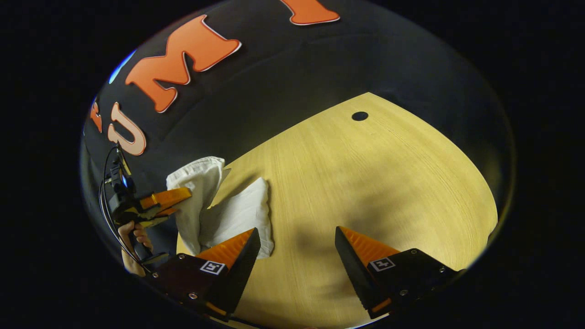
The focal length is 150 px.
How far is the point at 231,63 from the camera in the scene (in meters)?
0.282

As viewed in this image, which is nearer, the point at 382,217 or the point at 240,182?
the point at 382,217

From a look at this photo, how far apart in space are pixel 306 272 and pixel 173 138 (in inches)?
25.90

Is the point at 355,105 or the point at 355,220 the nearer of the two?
the point at 355,220

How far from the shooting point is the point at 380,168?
0.262 metres

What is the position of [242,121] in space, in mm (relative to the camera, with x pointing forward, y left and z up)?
(475, 181, 187)

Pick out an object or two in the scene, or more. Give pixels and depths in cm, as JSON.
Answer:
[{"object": "pale wood-grain table", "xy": [365, 183], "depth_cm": 26.3}]

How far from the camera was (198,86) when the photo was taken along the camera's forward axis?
30.4cm

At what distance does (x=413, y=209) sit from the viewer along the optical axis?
0.580ft

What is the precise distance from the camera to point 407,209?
0.186m

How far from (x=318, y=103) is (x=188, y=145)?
0.545 m

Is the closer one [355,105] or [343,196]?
[343,196]

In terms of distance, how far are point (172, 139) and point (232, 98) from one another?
0.323m

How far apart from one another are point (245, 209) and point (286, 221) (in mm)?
109

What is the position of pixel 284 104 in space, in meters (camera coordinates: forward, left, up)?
(0.452, 0.032, 0.245)

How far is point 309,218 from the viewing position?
0.940ft

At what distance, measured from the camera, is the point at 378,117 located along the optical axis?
34.0cm

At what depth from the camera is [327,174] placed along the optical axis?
0.328 m
